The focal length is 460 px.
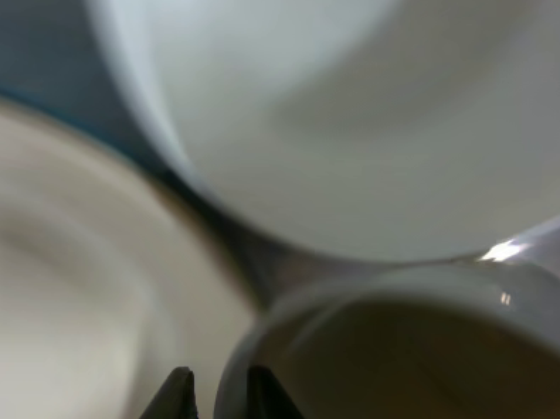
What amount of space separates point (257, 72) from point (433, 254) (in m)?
0.061

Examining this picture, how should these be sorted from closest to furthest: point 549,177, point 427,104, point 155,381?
point 549,177, point 427,104, point 155,381

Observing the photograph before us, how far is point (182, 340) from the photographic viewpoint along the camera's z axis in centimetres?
14.2

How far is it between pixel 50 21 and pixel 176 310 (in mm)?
90

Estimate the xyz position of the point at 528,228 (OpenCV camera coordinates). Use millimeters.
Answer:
(52, 4, 103)

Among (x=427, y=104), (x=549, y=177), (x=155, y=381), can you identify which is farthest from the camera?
(x=155, y=381)

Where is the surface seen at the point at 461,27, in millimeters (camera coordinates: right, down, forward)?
(46, -46, 124)

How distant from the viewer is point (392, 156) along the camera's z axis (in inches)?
4.87

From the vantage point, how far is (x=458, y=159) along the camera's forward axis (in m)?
0.120

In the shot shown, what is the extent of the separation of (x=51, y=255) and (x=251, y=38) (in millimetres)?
81

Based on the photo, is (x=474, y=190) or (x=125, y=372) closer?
(x=474, y=190)

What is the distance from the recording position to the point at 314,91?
12.4 cm

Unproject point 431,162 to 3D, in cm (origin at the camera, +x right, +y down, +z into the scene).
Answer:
(3.8, -1.2, 12.1)

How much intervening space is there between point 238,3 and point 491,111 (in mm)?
68

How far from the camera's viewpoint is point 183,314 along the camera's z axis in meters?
0.138

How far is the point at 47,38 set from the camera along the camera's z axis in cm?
12.3

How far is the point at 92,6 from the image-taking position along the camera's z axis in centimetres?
12.3

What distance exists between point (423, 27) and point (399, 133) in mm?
27

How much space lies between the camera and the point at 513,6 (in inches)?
4.80

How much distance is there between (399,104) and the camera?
0.128 meters

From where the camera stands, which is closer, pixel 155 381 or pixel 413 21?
pixel 413 21

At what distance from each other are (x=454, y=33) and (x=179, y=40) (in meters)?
0.070

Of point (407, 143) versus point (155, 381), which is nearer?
point (407, 143)
